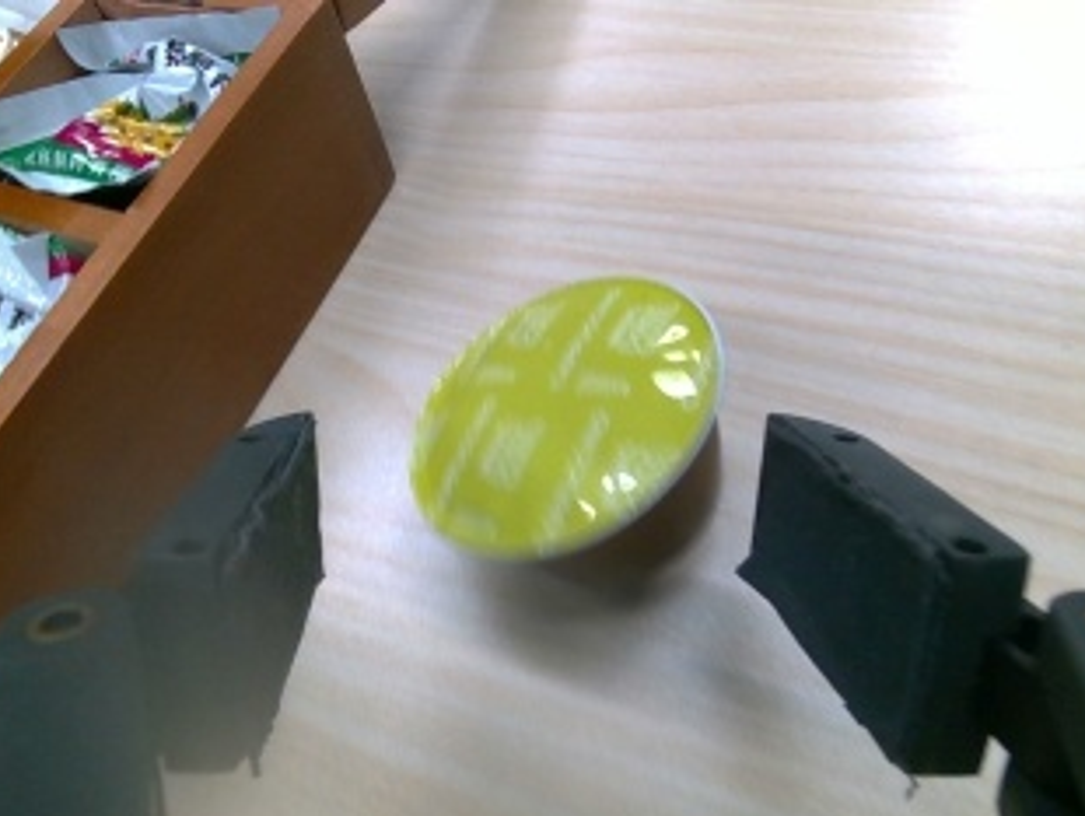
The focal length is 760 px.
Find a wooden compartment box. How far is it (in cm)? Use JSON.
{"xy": [134, 351], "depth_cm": 13.6}
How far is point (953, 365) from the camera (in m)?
0.145
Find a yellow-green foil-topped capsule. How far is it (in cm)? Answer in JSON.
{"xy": [568, 422], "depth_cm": 12.2}
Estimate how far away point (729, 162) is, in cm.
17.9
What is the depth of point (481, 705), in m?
0.133
